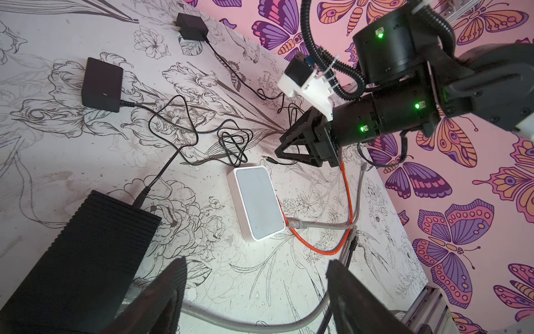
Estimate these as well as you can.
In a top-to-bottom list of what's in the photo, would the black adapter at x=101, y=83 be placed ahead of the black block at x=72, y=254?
yes
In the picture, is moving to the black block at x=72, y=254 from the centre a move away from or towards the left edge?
towards
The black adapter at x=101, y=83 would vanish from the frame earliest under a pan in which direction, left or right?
right
